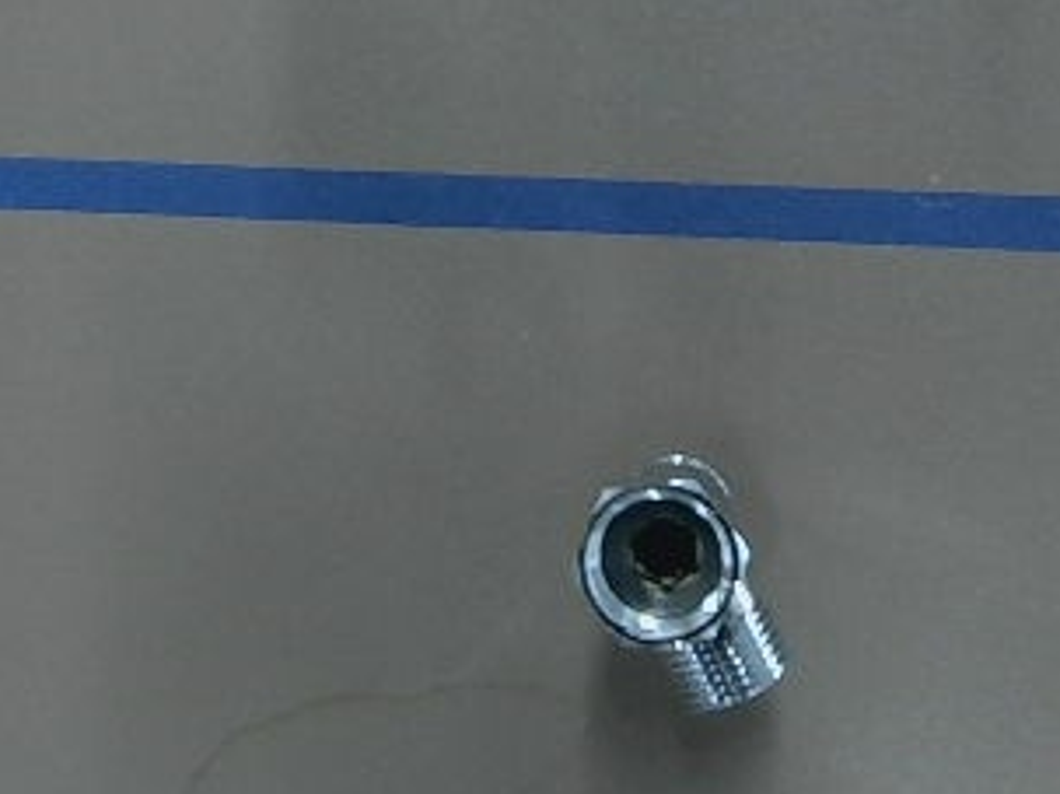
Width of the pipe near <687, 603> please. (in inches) Best guess: 0.9 in.
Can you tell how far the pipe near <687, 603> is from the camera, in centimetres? The depth is 24.6 cm.
